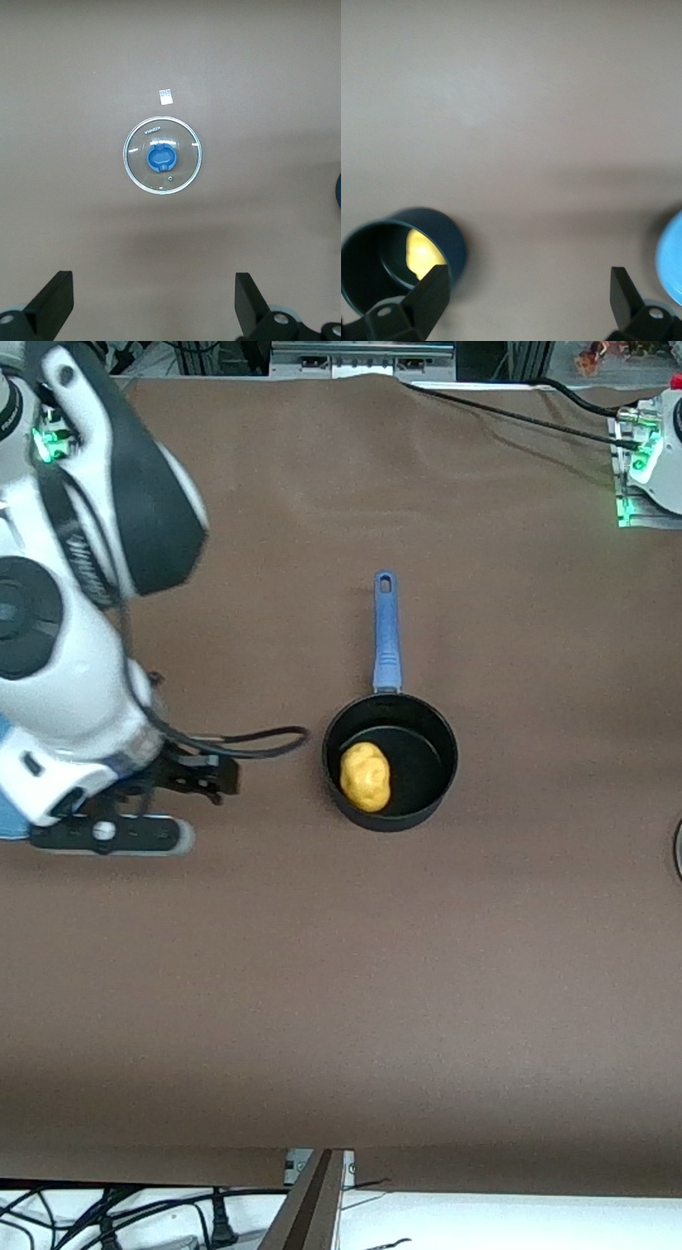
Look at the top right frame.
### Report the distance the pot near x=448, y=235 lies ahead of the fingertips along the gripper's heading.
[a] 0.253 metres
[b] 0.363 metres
a

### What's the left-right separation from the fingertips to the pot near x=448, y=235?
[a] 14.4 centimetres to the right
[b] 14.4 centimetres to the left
b

